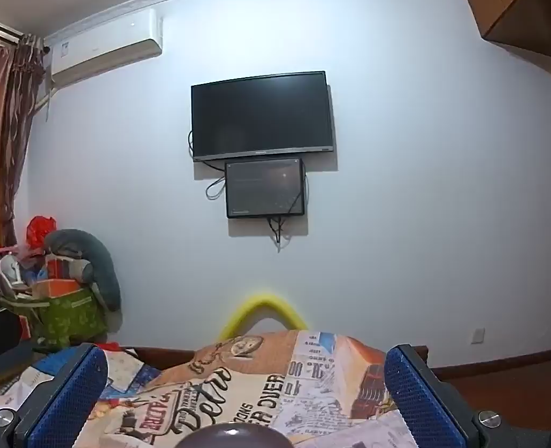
What's the length of the vector from point 142,321 to point 399,419 in metres? Return JSON. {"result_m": 1.66}
Depth order question: does point 399,419 come after point 142,321 going away from the camera? Return JSON. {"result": false}
What is the Euclidean distance between point 471,262 and point 166,98 in metres? Return JSON. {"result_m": 1.95}
Can you tell how far point 471,262 is from the camera in metres? Return JSON. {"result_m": 1.60}
Which has the lower depth value, point 277,379 or point 166,98? Return JSON. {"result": "point 277,379"}
